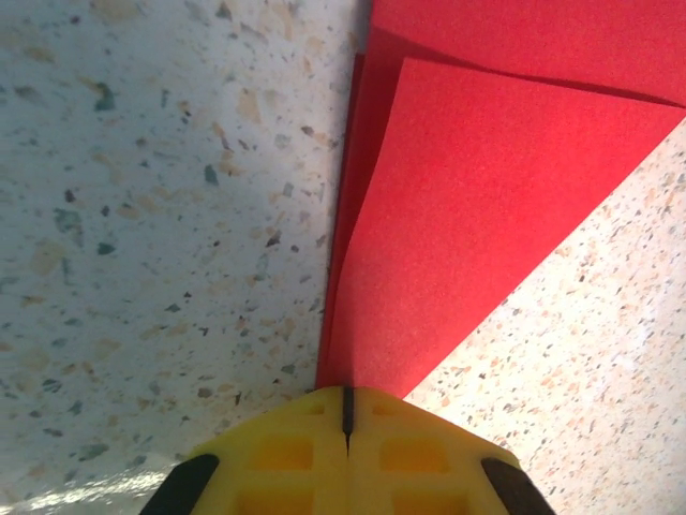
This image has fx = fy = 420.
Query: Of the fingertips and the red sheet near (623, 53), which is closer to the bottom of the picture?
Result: The fingertips
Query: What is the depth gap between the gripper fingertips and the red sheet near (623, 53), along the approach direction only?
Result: Around 0.037 m
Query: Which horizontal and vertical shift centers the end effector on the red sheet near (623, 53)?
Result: Right 0.061 m, up 0.071 m
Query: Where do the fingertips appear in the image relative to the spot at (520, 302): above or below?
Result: Below
